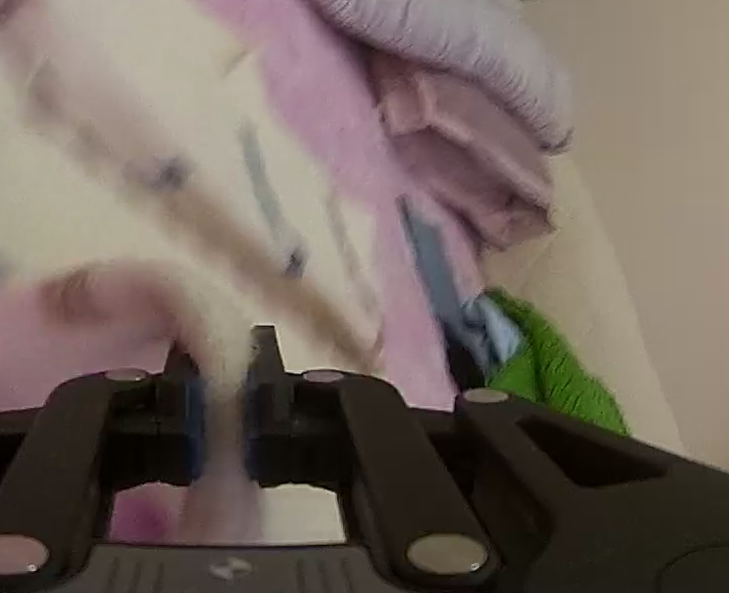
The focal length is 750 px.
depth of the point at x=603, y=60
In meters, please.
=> The point at x=603, y=60 has a depth from the camera of 1.797 m.
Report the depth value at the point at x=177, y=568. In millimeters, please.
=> In this image, the depth of the point at x=177, y=568 is roughly 64 mm.
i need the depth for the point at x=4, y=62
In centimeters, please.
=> The point at x=4, y=62 has a depth from the camera of 30.3 cm.
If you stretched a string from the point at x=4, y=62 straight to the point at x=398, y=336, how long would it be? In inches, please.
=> Straight-line distance, the point at x=4, y=62 to the point at x=398, y=336: 21.5 in.
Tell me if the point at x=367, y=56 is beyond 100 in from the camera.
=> no
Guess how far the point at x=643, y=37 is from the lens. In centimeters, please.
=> The point at x=643, y=37 has a depth from the camera of 177.8 cm.
